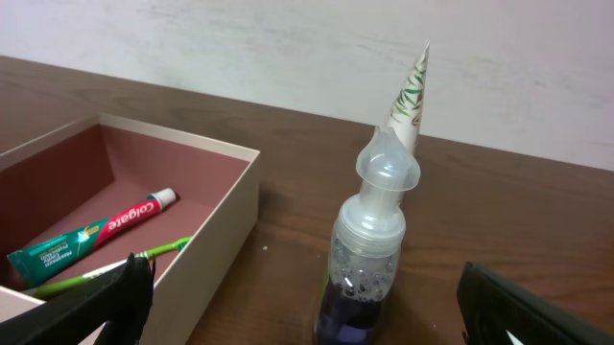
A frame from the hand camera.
Question: If we keep only the pixel columns to the left of the bottle @ [369, 224]'s center, is the toothpaste's center kept?
Answer: yes

Question: Suppose a coordinate system puts the toothpaste at a lower x than the bottle @ [369, 224]. Toward which image side, right or left, does x increase?
Answer: right

Question: If you set aside whichever of the bottle @ [369, 224] and the toothpaste is farther from the camera, is the bottle @ [369, 224] what remains?
Answer: yes

Question: If someone denied that the toothpaste is nearer the camera than the bottle @ [369, 224], would they be right or wrong?
Answer: right

